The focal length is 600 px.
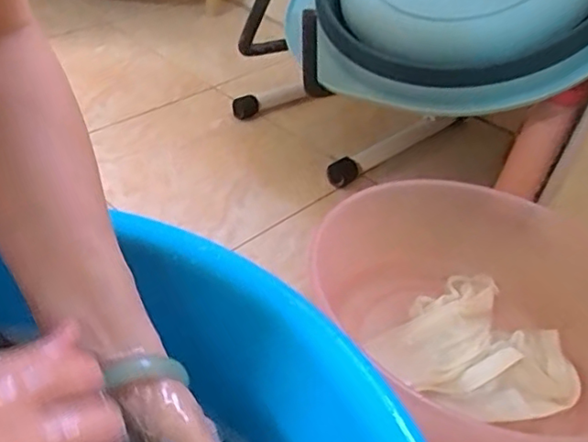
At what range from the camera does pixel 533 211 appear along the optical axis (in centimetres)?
63.3

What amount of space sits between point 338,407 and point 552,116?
47.9 centimetres

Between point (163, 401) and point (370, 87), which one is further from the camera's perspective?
point (370, 87)

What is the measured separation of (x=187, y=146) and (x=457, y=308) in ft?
1.347

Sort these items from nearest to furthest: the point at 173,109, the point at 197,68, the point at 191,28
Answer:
the point at 173,109 < the point at 197,68 < the point at 191,28

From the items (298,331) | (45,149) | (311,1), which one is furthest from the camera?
(311,1)

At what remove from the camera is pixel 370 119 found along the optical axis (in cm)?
93.2

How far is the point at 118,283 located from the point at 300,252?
14.28 inches

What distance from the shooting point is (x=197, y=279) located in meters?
0.393

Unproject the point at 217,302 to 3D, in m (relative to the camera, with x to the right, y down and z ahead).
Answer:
(-0.051, 0.053, 0.388)

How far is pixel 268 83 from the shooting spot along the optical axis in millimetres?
1005

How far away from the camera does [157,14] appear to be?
1.138 m

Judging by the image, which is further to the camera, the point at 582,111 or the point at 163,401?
the point at 582,111

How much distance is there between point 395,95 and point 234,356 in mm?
378

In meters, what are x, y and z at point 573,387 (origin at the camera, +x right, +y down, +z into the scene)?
(0.240, 0.144, 0.549)

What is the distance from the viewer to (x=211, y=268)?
396 mm

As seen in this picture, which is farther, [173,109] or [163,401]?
[173,109]

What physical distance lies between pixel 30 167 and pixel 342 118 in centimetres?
67.8

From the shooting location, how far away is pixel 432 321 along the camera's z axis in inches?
22.66

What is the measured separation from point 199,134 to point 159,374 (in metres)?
0.549

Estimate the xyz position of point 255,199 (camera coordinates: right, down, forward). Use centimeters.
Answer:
(-5.0, -2.7, 73.8)

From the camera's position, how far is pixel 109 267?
1.074ft

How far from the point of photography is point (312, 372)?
1.179 ft
